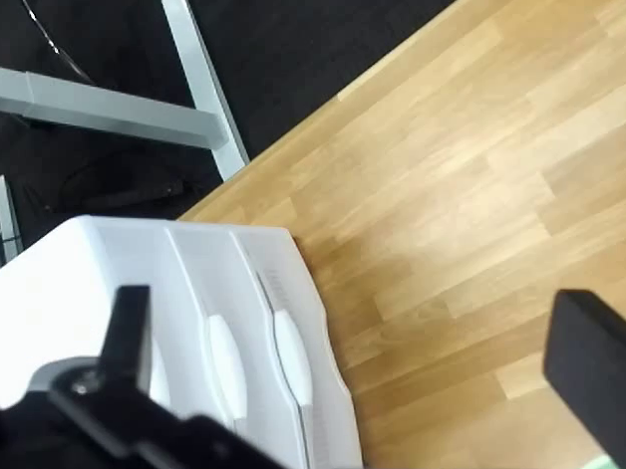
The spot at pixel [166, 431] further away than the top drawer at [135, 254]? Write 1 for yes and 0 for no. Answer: 0
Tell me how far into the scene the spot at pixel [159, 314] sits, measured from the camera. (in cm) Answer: 54.4
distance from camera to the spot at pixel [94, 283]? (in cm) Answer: 54.6
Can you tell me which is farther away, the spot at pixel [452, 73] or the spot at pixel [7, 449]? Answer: spot at pixel [452, 73]
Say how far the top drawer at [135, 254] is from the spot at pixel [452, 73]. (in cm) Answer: 33.3
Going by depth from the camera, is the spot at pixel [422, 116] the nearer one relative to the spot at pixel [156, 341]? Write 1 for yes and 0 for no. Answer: 0
